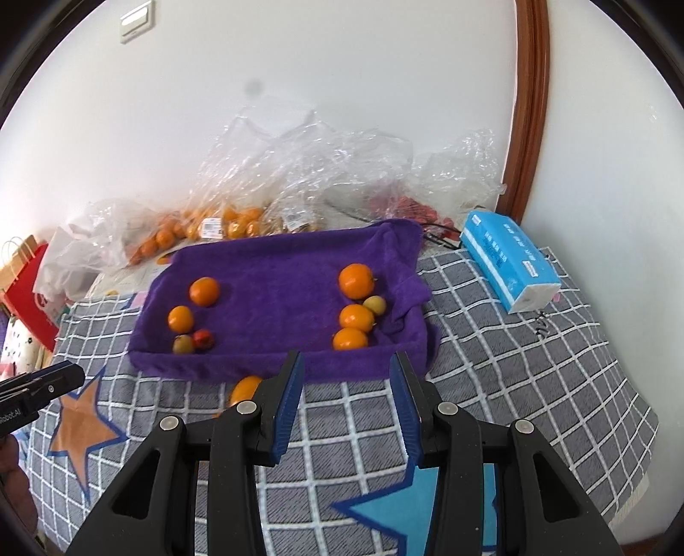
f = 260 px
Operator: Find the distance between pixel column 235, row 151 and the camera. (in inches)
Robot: 14.4
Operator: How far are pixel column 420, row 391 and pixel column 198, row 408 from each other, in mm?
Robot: 237
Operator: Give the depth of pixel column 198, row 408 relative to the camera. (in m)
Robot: 0.219
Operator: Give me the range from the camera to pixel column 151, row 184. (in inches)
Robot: 16.5
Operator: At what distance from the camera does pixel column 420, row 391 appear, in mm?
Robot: 86
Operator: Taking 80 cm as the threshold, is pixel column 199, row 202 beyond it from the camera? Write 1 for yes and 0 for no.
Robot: 0
